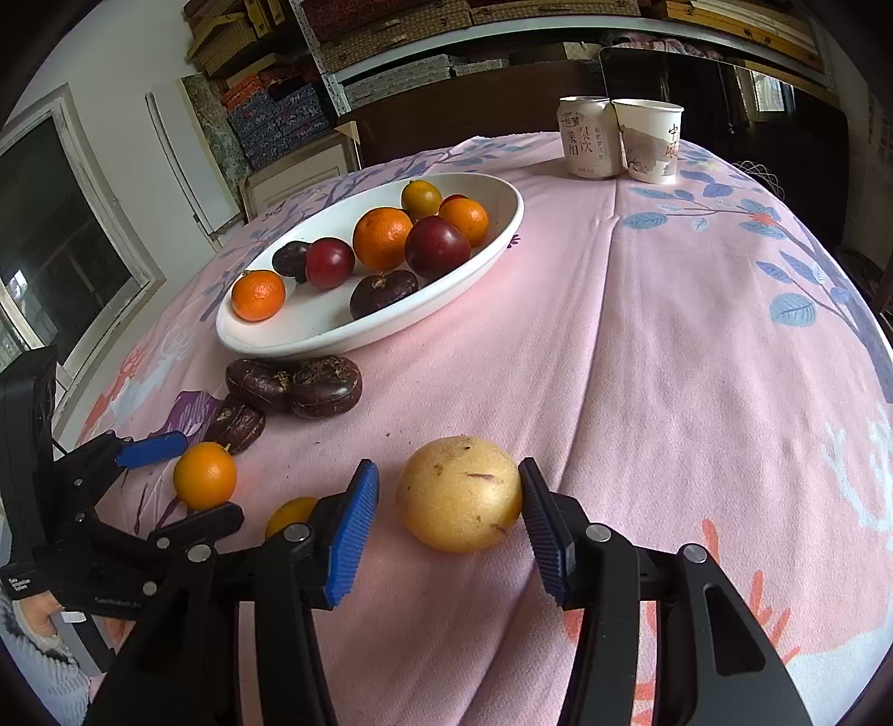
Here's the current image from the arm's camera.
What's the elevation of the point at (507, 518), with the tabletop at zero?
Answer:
It's 0.017 meters up.
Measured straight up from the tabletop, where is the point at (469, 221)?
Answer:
It's 0.028 meters up.
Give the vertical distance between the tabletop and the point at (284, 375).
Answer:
Its height is 0.023 meters.
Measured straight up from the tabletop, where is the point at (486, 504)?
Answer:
It's 0.024 meters up.
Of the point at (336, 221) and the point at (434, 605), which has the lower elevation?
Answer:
The point at (434, 605) is lower.
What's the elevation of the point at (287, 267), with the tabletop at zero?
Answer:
Its height is 0.034 meters.
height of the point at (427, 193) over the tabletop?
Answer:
Its height is 0.033 meters.
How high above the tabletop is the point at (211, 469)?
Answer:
It's 0.029 meters up.
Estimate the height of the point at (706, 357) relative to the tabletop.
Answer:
Its height is 0.000 meters.
